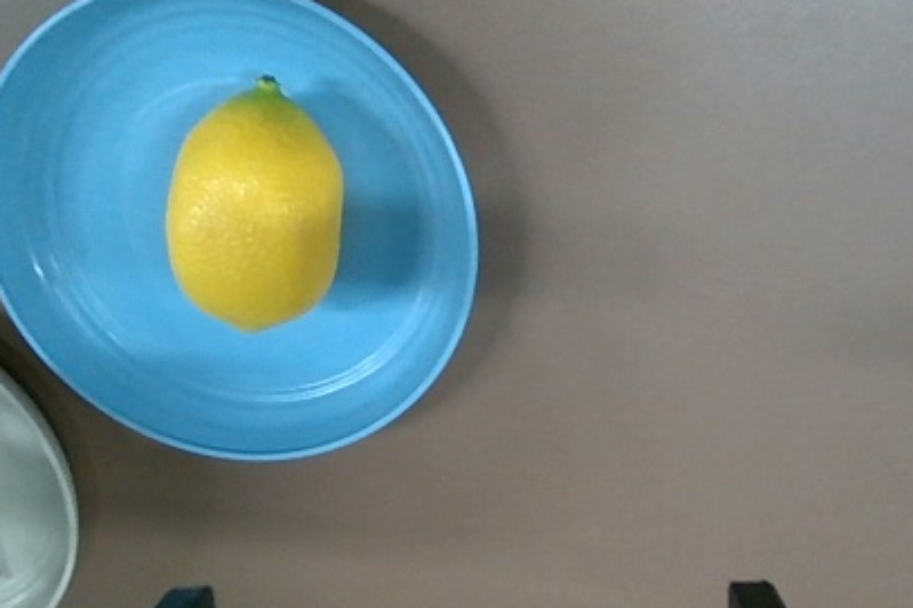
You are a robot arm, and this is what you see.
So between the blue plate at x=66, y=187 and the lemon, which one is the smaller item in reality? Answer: lemon
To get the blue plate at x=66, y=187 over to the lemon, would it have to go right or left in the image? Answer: right
